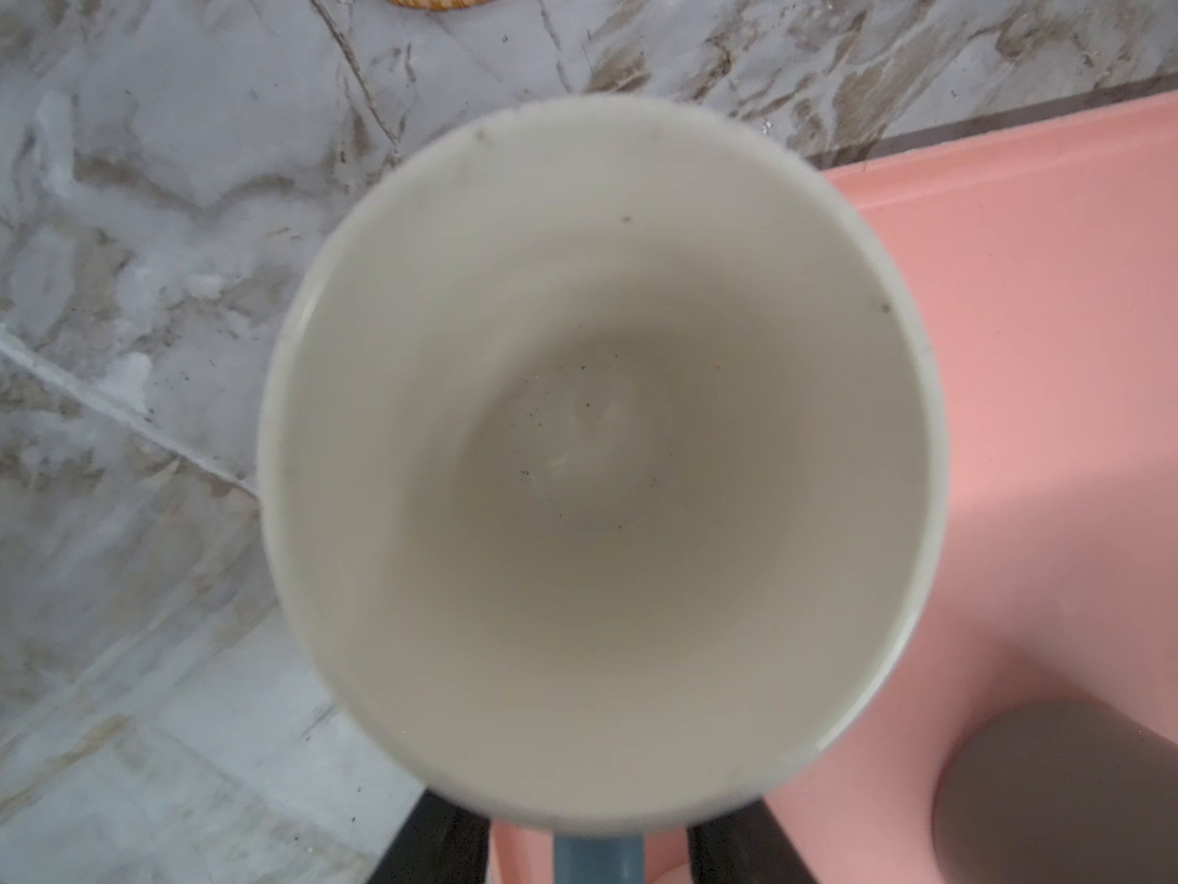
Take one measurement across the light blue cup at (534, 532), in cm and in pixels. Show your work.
Physical size ≈ 8.2 cm
Edge pixels: (352, 715), (855, 212)
Size in the image = √((855 - 352)² + (715 - 212)²) = 711 px
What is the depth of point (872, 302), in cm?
6.4
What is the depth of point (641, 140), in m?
0.064
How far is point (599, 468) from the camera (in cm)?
15.5
